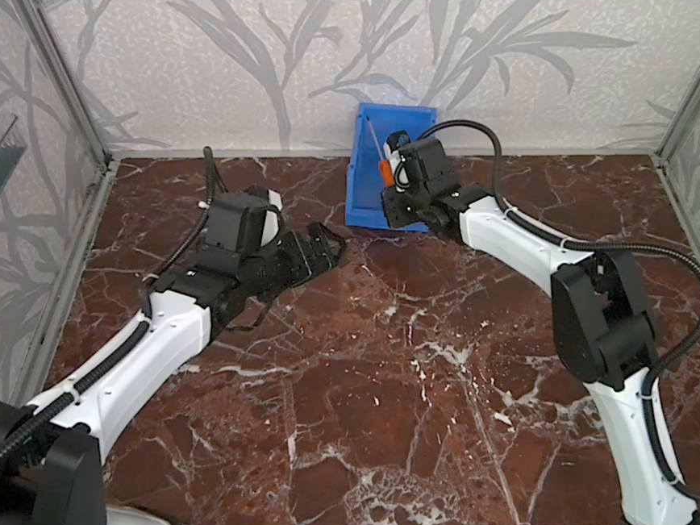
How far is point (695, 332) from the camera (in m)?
0.575
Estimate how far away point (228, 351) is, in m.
0.958
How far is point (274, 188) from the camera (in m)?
1.189
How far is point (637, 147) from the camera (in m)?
1.276
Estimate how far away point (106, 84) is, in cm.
113.7
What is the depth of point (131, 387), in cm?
49.3
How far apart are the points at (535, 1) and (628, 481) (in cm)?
75.6
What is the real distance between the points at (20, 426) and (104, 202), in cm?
81.7
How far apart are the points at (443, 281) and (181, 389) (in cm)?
46.8
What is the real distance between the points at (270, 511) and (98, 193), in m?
0.738
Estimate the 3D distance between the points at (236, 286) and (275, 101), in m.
0.617
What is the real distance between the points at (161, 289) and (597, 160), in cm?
95.9
